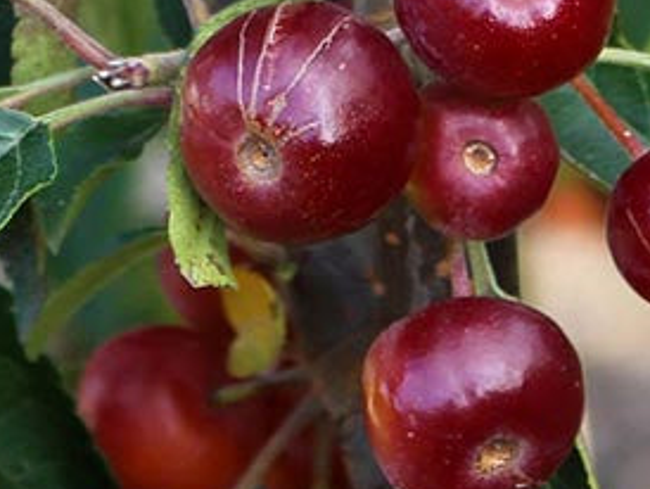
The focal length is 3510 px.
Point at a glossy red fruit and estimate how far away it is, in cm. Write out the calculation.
Location: (297, 122)
Endpoints: (245, 231), (352, 15)
Size in pixels = sqrt((352 - 245)**2 + (231 - 15)**2) = 241 px
Actual size ~ 2.3 cm
Distance from the camera = focal length * actual size / size in pixels = 3510 * 2.3 / 241 = 33.5 cm
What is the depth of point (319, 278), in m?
0.416
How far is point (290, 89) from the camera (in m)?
0.329
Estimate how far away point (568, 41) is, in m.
0.343
